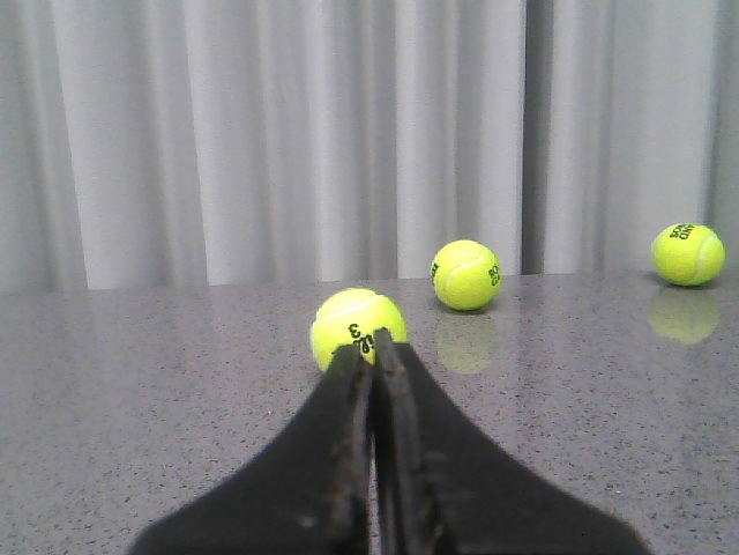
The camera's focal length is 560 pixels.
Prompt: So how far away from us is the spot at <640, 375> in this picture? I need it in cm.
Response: 40.6 centimetres.

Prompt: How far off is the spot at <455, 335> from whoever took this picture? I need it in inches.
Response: 19.4 inches.

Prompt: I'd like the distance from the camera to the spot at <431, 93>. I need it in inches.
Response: 25.6 inches.

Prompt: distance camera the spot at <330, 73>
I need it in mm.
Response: 635 millimetres.

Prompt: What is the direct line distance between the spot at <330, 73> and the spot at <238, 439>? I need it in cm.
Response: 42.9 centimetres.

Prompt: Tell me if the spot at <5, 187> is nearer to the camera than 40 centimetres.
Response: No.

